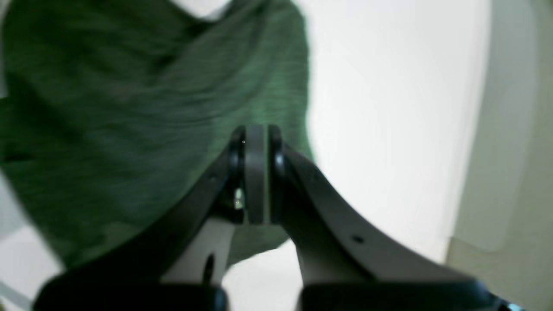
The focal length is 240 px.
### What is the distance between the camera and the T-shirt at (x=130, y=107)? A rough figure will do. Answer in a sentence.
The distance between the camera and the T-shirt at (x=130, y=107) comes out to 16 centimeters.

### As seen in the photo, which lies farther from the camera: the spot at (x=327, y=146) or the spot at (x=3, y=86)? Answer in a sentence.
Of the two, the spot at (x=327, y=146) and the spot at (x=3, y=86), the farther is the spot at (x=327, y=146).

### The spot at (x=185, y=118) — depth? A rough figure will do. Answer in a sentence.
In this image, the depth of the spot at (x=185, y=118) is roughly 18 centimeters.

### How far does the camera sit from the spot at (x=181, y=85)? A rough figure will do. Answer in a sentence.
Judging by eye, the spot at (x=181, y=85) is 18 centimeters from the camera.

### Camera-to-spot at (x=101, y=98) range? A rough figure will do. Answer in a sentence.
From the lens, the spot at (x=101, y=98) is about 15 centimeters away.

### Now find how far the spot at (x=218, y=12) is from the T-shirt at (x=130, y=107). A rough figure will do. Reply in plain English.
Straight-line distance, the T-shirt at (x=130, y=107) to the spot at (x=218, y=12): 9 centimeters.

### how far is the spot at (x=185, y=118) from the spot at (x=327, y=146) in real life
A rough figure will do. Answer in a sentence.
The spot at (x=185, y=118) lies at a distance from the spot at (x=327, y=146) of about 15 centimeters.

